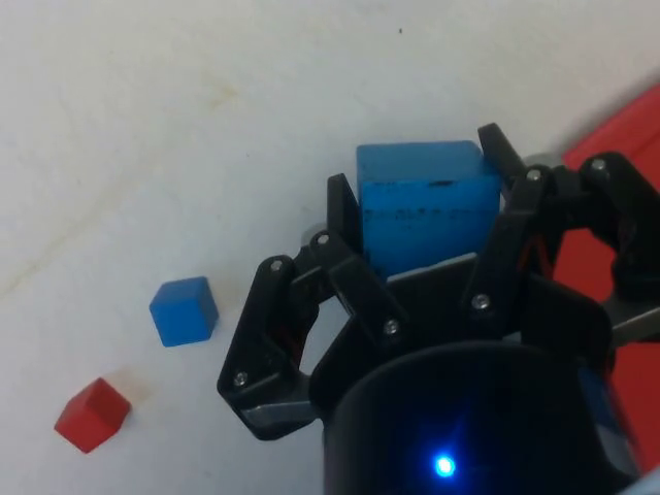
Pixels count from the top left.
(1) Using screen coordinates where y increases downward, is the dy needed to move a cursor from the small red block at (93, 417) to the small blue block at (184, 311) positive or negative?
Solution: negative
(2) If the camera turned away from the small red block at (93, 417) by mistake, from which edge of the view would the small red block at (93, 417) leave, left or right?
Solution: left
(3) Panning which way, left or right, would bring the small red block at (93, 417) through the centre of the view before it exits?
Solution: left
